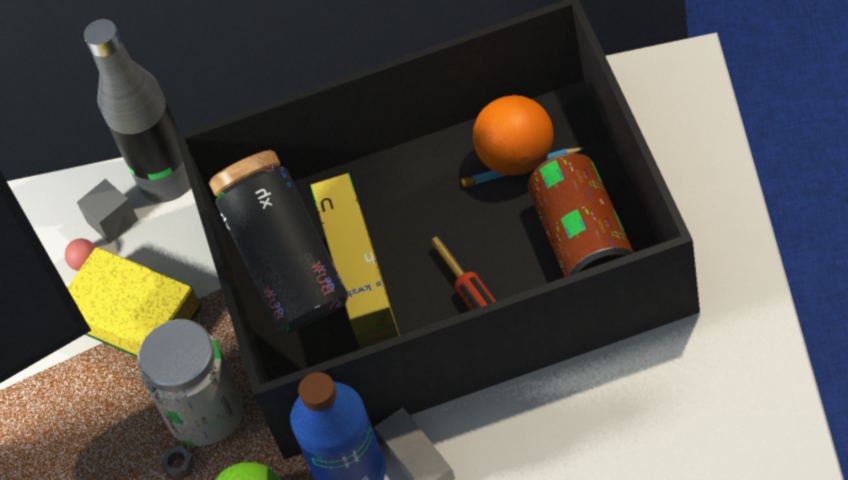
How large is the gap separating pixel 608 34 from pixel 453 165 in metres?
0.539

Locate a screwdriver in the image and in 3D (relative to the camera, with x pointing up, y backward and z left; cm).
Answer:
[465, 282], at (-3.9, -191.6, -3.8)

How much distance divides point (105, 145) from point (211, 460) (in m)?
0.750

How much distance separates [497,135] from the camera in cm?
193.9

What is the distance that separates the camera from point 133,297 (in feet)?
6.415

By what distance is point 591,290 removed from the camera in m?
1.807

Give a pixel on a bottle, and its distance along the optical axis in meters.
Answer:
[335, 431], 1.748 meters

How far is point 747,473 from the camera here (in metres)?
1.797

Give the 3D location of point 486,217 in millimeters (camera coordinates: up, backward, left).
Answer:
(21, -1982, -60)

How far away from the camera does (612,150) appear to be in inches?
78.81

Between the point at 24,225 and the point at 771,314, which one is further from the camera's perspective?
the point at 771,314

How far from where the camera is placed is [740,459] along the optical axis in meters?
1.805

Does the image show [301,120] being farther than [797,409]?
Yes

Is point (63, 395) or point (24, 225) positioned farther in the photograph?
point (63, 395)

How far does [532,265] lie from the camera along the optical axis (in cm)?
194.4

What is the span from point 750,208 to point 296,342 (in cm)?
44.2

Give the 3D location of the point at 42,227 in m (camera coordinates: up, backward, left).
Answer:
(0.012, -2.069, 0.379)

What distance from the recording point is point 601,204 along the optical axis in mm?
1898

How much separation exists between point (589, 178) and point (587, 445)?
251 mm
